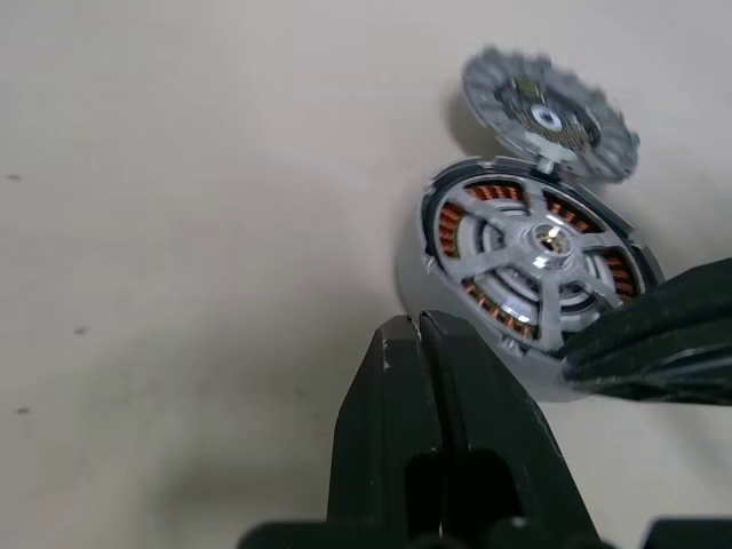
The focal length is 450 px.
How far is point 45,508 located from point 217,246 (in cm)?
8.2

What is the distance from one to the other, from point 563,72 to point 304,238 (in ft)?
0.556

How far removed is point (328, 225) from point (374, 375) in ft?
0.326

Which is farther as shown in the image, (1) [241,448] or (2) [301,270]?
(2) [301,270]

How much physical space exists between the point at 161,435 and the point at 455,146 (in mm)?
169

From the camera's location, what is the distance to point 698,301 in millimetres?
108

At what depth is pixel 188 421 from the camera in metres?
0.119

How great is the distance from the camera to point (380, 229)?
172 mm

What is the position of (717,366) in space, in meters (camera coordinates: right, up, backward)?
(0.082, -0.021, -0.103)

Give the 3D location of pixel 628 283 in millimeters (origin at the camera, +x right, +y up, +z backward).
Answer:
(91, -2, -155)

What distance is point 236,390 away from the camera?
12.6 cm

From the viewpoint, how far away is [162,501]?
0.357ft

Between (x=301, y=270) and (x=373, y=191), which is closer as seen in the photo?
(x=301, y=270)

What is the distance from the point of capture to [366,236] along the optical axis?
0.551 feet

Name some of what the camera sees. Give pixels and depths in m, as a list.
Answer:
- lid (548, 111): 0.209 m
- motor housing (458, 223): 0.149 m

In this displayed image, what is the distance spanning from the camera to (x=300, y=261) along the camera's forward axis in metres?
0.153

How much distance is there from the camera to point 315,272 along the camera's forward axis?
0.153 meters

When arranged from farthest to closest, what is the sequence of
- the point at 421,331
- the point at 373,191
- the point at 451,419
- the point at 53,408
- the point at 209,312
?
the point at 373,191
the point at 209,312
the point at 53,408
the point at 421,331
the point at 451,419
